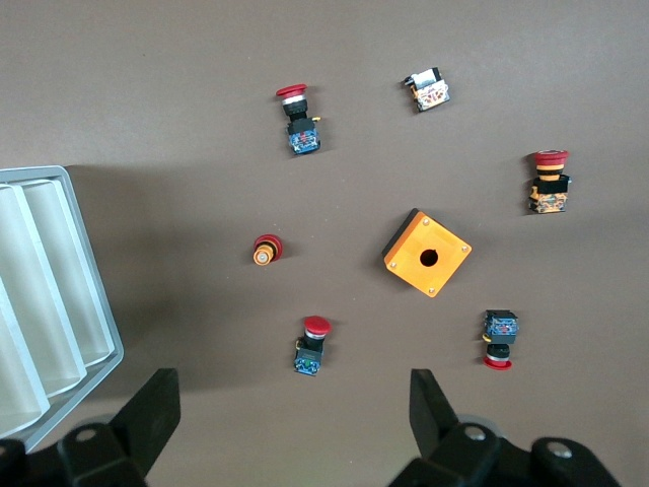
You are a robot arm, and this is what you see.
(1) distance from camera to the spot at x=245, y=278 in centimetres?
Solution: 54.3 centimetres
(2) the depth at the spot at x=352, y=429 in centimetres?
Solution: 60.4 centimetres
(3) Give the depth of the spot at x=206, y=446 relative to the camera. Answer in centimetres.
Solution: 62.0 centimetres
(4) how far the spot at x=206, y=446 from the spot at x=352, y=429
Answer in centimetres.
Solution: 23.4 centimetres
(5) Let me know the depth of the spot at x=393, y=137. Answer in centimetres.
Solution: 49.0 centimetres
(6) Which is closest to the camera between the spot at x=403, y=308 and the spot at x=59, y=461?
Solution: The spot at x=59, y=461
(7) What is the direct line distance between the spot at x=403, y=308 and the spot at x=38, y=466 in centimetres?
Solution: 48.6 centimetres
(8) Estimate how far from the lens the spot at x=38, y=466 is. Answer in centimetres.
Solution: 9.9 centimetres
